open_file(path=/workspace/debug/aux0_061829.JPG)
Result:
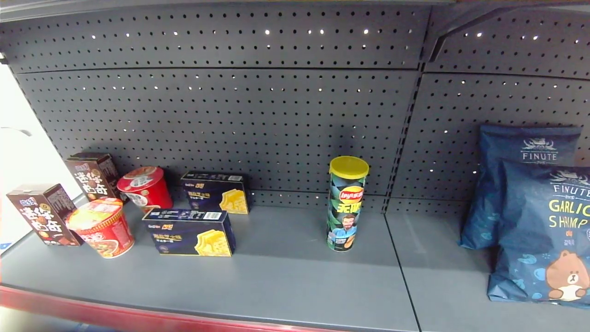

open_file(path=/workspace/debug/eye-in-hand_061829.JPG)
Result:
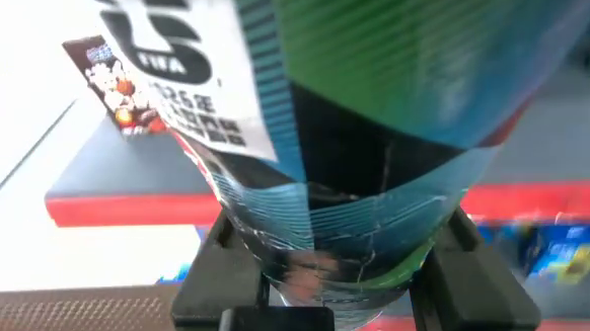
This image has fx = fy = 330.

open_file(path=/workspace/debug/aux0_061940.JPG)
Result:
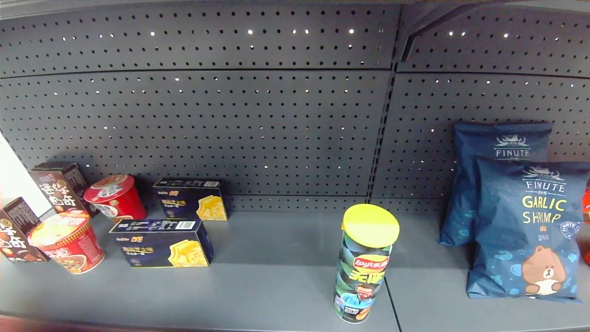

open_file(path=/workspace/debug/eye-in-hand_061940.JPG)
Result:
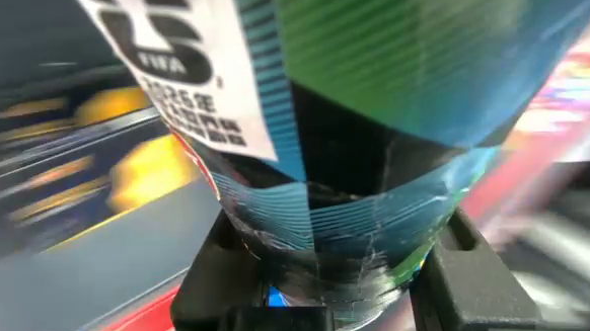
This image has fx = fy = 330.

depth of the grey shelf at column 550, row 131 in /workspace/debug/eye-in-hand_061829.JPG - 36cm
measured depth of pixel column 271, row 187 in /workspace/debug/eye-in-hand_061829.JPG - 5cm
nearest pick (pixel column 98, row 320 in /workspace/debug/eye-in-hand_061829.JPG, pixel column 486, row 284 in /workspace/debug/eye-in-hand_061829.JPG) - pixel column 486, row 284 in /workspace/debug/eye-in-hand_061829.JPG
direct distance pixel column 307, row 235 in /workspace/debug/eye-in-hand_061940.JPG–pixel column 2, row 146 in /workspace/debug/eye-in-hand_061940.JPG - 45cm
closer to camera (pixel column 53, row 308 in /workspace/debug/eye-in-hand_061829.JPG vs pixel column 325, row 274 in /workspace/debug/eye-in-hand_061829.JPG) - pixel column 325, row 274 in /workspace/debug/eye-in-hand_061829.JPG
